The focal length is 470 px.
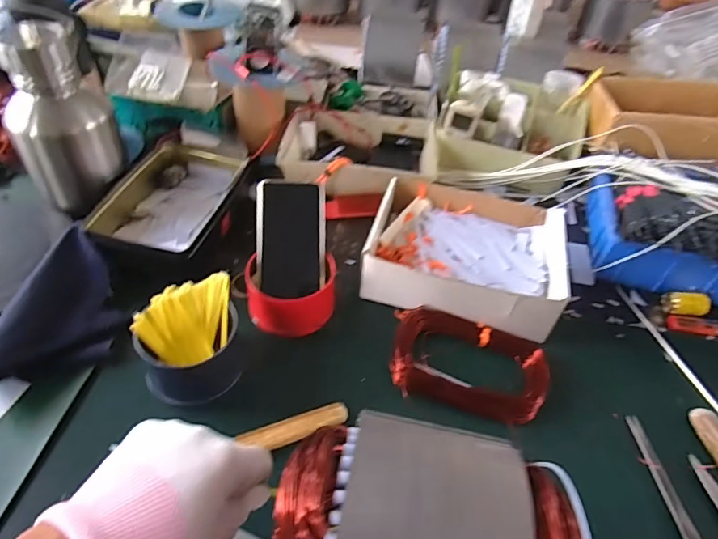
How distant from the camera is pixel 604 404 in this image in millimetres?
532

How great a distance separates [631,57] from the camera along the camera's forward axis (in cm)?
120.1

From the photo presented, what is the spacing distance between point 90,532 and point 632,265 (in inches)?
26.70

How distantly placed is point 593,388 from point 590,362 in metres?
0.034

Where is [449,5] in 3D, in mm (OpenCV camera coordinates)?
(231, -678, 1211)

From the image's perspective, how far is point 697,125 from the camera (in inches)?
28.18

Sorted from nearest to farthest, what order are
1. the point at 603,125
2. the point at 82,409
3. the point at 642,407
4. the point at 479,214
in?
1. the point at 82,409
2. the point at 642,407
3. the point at 479,214
4. the point at 603,125

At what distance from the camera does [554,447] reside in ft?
1.639

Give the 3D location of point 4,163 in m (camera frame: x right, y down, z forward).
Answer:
(-0.550, -0.164, 0.733)

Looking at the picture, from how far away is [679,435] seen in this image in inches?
20.13

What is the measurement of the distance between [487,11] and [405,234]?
95.1 centimetres

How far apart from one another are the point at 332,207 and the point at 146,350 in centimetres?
35.3

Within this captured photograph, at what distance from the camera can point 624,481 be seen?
476 mm

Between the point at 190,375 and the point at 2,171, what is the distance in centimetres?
53.0

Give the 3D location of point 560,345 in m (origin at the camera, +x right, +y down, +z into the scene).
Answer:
(0.248, 0.093, 0.580)

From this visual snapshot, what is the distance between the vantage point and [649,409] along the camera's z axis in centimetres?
53.2

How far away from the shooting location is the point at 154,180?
69.6 cm

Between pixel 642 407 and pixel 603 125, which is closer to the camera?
pixel 642 407

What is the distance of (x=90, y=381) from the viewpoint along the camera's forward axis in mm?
499

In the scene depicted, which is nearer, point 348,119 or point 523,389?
point 523,389

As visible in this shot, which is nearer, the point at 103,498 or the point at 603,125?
the point at 103,498

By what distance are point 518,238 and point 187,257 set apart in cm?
43.4

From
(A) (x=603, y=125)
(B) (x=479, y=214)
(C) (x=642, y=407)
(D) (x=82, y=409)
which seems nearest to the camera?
(D) (x=82, y=409)
